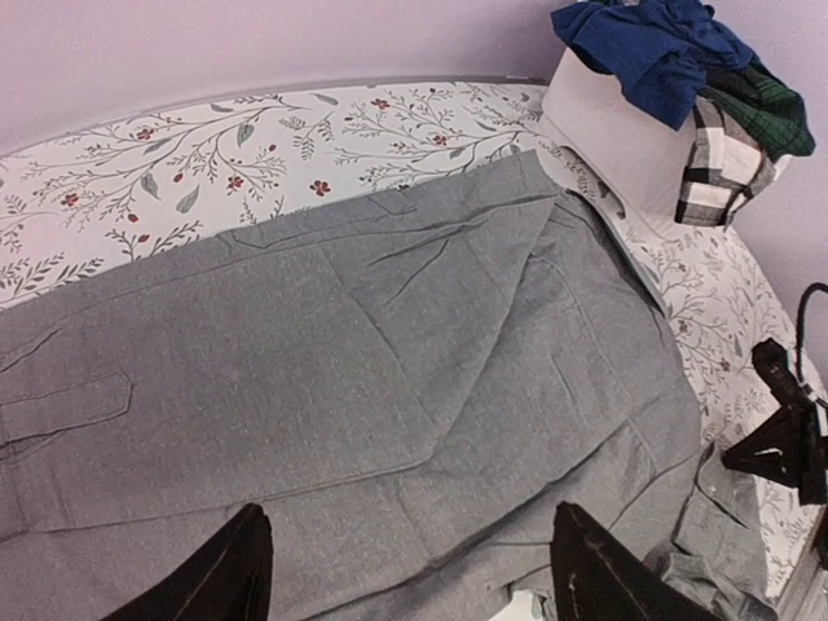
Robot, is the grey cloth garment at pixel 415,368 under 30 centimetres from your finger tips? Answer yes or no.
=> yes
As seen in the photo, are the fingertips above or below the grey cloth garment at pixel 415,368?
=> below
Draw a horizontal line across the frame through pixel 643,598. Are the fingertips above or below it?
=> above
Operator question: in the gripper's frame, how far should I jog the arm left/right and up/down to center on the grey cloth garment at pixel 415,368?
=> right by 0.3 centimetres, down by 7.3 centimetres
